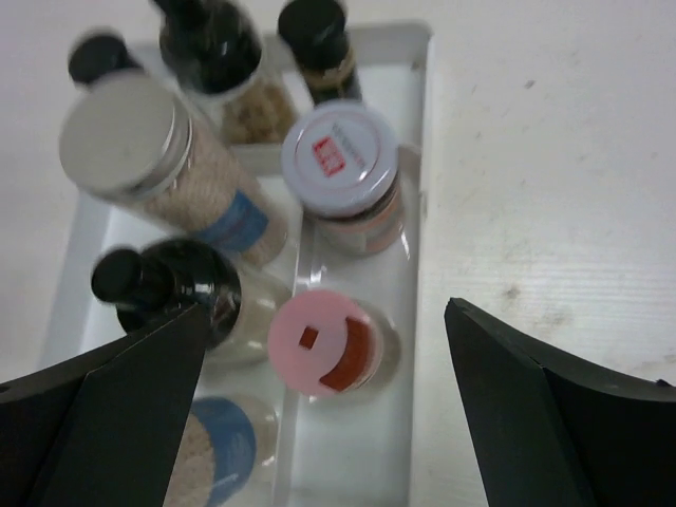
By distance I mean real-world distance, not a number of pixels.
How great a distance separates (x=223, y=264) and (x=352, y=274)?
11.5cm

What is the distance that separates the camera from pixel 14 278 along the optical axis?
1.175ft

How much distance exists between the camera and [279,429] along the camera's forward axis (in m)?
0.27

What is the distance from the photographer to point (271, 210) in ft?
0.93

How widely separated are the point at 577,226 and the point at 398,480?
20.3 cm

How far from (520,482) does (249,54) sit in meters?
0.25

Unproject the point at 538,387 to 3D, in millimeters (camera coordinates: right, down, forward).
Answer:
(39, 25, 81)

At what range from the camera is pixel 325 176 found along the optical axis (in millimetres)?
212

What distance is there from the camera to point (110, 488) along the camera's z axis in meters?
0.09

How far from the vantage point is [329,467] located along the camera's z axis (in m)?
0.27

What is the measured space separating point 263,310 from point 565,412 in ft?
0.61

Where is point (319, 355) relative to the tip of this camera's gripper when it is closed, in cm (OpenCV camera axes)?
(-0.4, 2.3, 3.0)

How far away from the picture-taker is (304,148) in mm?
218

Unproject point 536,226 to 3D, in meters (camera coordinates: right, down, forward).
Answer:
(0.135, -0.021, 0.284)

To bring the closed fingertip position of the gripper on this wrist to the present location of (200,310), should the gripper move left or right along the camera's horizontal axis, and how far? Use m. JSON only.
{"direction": "left", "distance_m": 0.042}

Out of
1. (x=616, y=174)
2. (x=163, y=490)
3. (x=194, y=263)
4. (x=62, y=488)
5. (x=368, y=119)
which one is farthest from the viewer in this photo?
(x=616, y=174)

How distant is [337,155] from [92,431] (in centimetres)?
16.6

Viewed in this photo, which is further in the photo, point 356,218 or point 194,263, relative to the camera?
point 356,218

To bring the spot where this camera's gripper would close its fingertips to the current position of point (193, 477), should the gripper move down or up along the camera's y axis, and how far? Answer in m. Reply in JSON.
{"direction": "down", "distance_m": 0.076}

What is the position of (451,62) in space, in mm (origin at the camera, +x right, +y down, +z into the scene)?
(89, -155, 330)

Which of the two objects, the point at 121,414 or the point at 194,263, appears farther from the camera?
the point at 194,263

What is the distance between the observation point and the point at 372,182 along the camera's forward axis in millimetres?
209

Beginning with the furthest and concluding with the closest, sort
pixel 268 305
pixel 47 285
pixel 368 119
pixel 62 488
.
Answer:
pixel 47 285, pixel 268 305, pixel 368 119, pixel 62 488

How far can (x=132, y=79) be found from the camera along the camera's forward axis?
0.18 metres

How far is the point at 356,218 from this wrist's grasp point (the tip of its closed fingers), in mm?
87

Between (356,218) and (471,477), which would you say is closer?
(356,218)

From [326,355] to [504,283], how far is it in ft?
0.51
